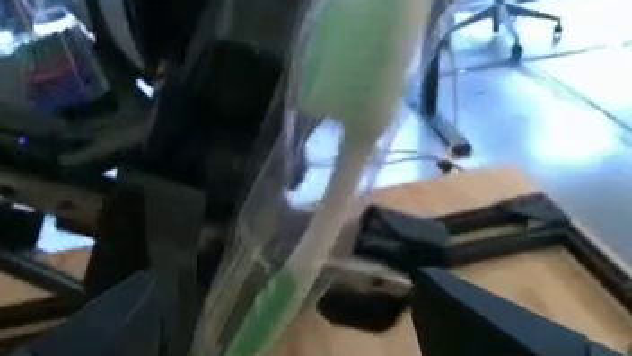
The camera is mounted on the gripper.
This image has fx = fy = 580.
Can you tell how far point [517, 33] is from the camera? (Unit: metres) Format: JSON
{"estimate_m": 3.56}
depth check: point [397, 256] beyond point [523, 216]? Format: JSON
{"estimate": false}
What's the distance from my viewpoint to point [584, 132]? (Unit: metres) Format: JSON
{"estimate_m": 2.71}
What's the distance from my viewpoint to point [26, 315]? (Unit: metres) Format: JSON
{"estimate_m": 0.65}
Guess how far point [591, 159] is from the lens. (Unit: metres) Format: JSON
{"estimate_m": 2.53}
What distance separates point [586, 6] from the camera? (Unit: metres) Format: JSON
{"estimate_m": 3.84}
What is the distance between point [523, 216] and point [584, 132], measured point to point? (Unit: metres) Format: JSON
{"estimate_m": 2.17}
